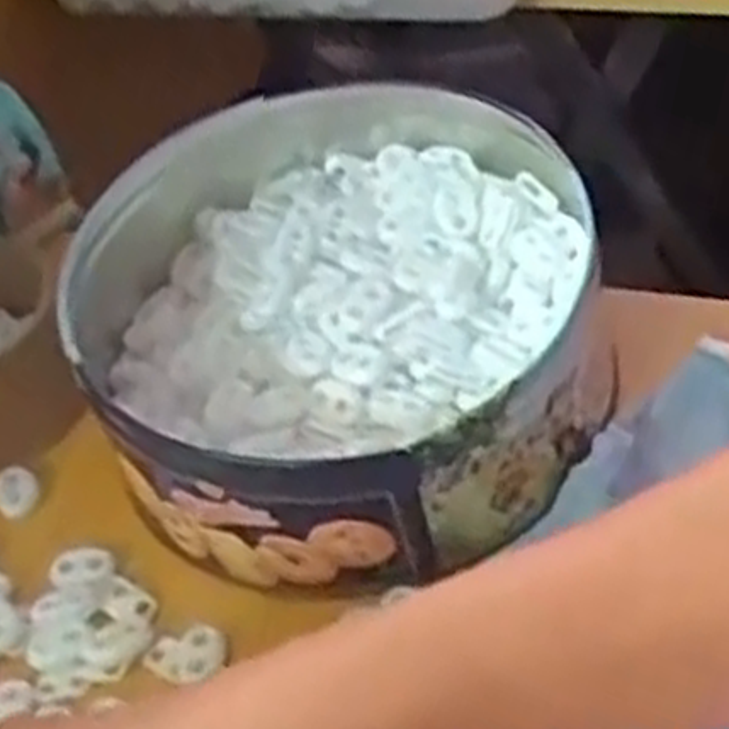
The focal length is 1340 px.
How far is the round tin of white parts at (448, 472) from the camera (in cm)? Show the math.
Edges: (59, 332), (608, 332)
Real span ≈ 20.3 cm
Span in the image = 608 − 59 = 549 px
Depth = focal length × real span ÷ span in the image = 1340 × 20.3 ÷ 549 = 49.5 cm
